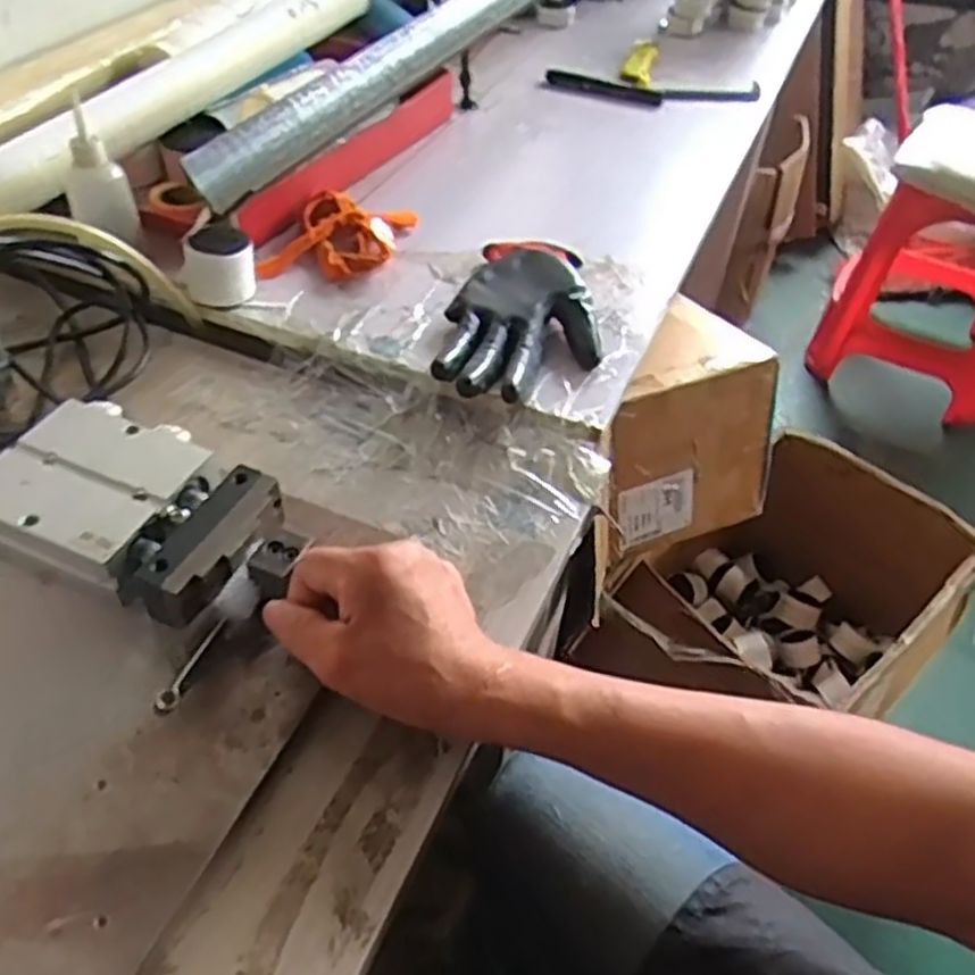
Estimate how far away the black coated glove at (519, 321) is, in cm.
65.5
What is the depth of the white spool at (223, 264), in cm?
66.3
